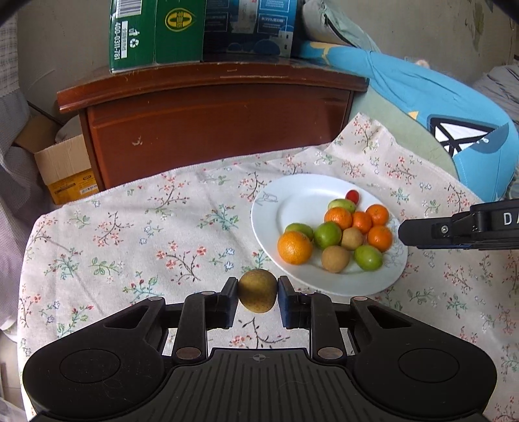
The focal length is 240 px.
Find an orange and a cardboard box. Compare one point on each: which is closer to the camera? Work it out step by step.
Orange: pixel (294, 246), depth ≈ 22.3 cm
Cardboard box: pixel (150, 32), depth ≈ 18.7 cm
Depths: 18.7 < 22.3
Answer: cardboard box
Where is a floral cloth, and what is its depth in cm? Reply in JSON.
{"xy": [170, 235], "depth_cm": 26.4}
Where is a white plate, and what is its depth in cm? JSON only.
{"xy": [298, 198], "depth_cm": 32.7}
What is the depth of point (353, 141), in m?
0.406
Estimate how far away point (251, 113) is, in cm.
33.3
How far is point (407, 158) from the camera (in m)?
0.325
